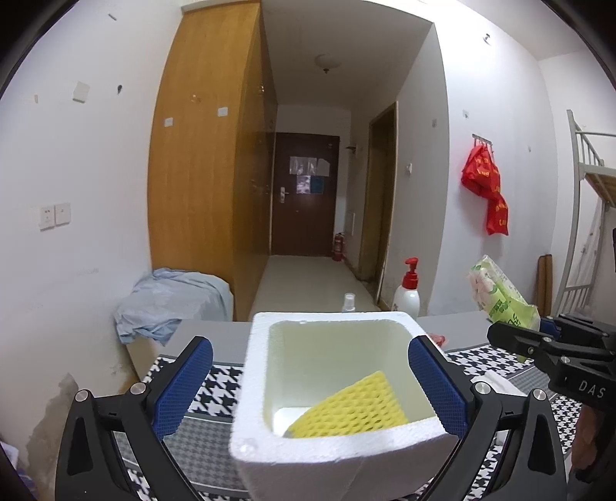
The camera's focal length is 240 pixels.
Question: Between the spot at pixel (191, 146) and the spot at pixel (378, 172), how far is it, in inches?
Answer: About 84.5 inches

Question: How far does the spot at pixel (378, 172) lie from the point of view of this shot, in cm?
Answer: About 259.7 centimeters

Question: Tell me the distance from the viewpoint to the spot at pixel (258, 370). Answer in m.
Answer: About 0.166 meters

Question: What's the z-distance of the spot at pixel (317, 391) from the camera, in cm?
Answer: About 27.6 centimeters

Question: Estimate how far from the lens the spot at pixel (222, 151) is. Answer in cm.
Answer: About 116.8 centimeters

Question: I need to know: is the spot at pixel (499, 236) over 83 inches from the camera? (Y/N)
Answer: N

